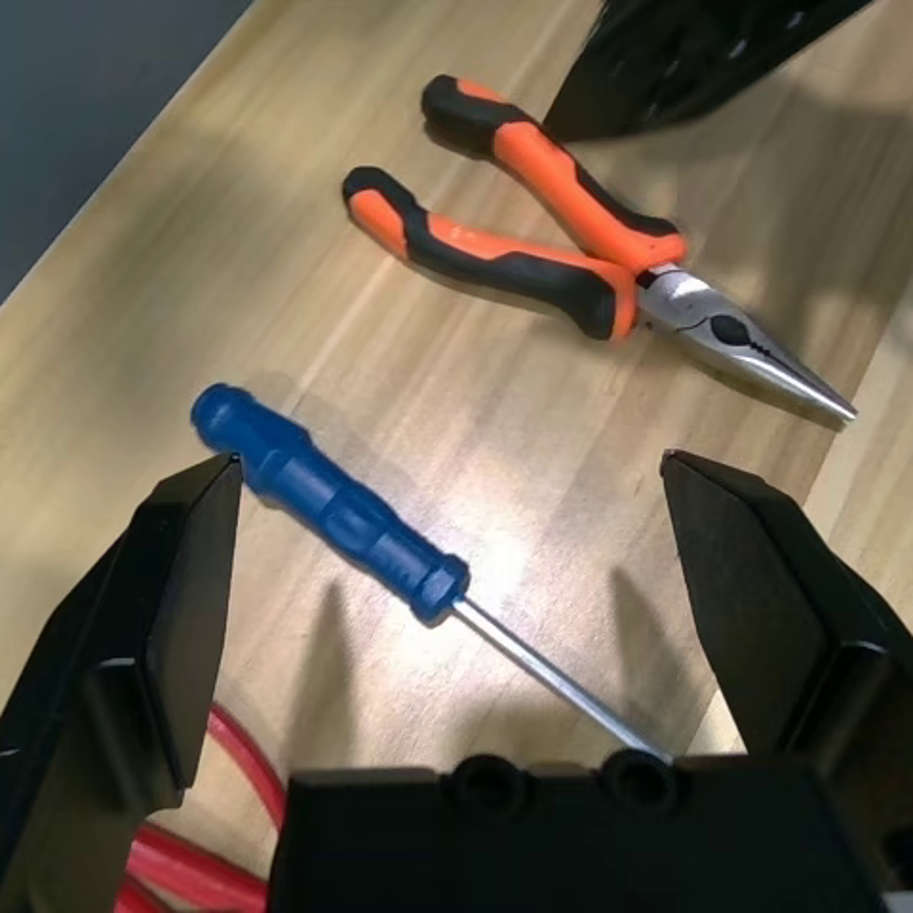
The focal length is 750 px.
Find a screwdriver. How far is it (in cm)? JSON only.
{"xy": [288, 470], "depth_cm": 19.5}
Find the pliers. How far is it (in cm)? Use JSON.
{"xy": [643, 248], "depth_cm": 21.7}
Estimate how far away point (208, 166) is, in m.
0.247
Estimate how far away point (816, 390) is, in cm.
20.2
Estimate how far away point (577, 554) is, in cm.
20.2
